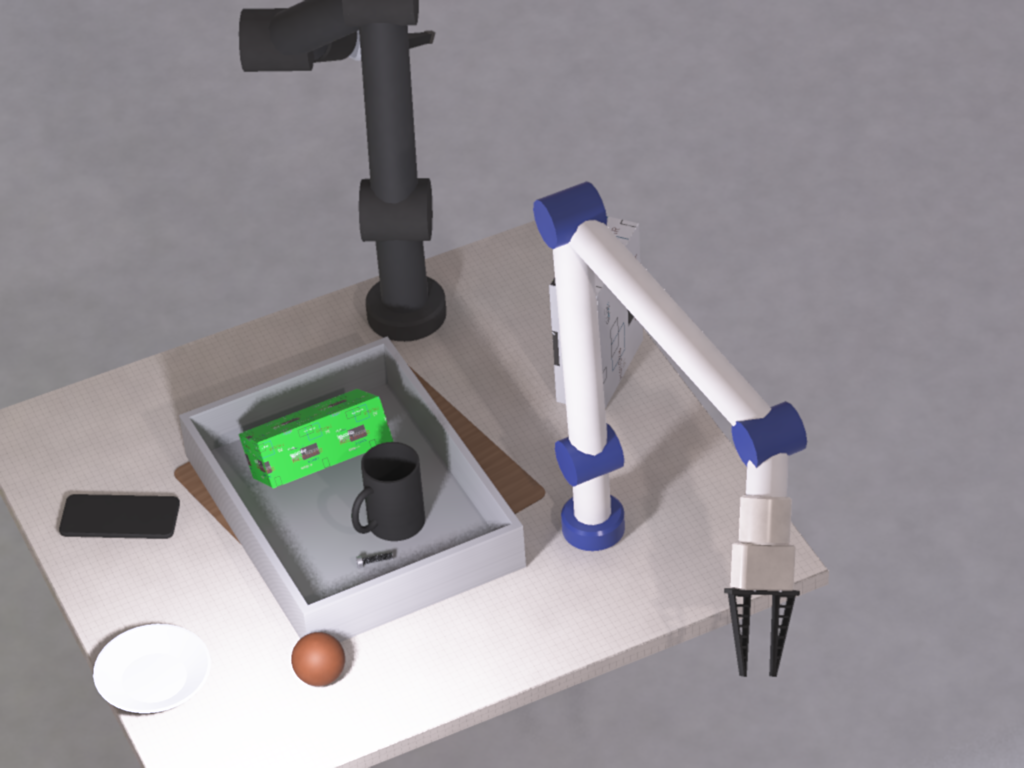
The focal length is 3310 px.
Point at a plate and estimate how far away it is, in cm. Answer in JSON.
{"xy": [152, 668], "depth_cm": 408.8}
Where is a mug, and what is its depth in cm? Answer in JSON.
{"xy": [390, 492], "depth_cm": 416.0}
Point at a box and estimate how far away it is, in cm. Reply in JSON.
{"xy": [315, 437], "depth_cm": 424.3}
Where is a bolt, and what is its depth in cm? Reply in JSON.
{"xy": [372, 559], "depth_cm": 418.6}
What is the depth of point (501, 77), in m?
5.971
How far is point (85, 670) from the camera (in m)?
4.990
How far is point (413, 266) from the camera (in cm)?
443.7
